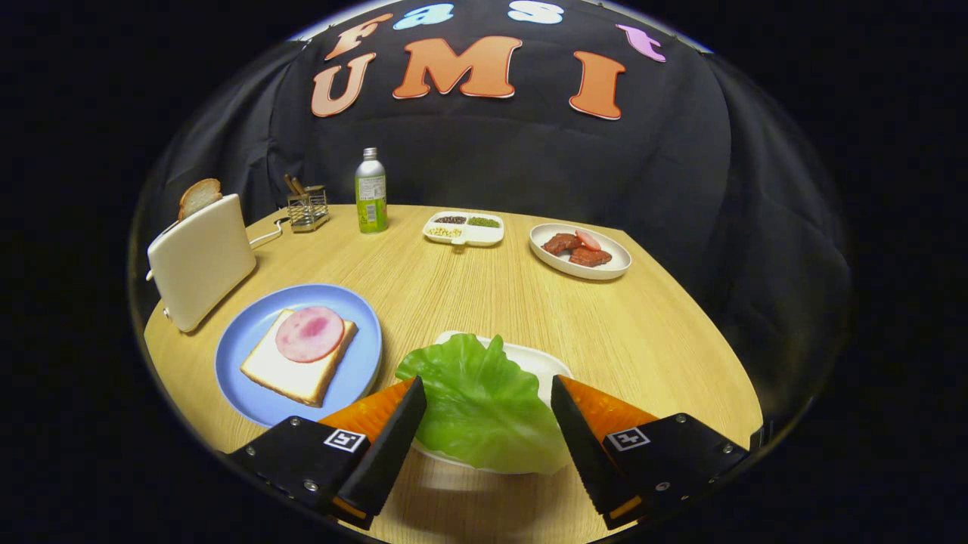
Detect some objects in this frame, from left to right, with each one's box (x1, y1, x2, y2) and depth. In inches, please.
- pink ham slice: [275, 307, 344, 363]; 7.4 in
- metal wire basket: [287, 186, 330, 233]; 17.5 in
- green bottle: [355, 147, 388, 233]; 15.7 in
- white oval plate: [411, 331, 572, 474]; 8.7 in
- white divided tray: [423, 211, 504, 246]; 18.4 in
- white oval plate: [529, 223, 631, 280]; 20.0 in
- brown cooked meat: [542, 233, 582, 256]; 17.6 in
- brown cooked meat: [569, 246, 612, 267]; 17.1 in

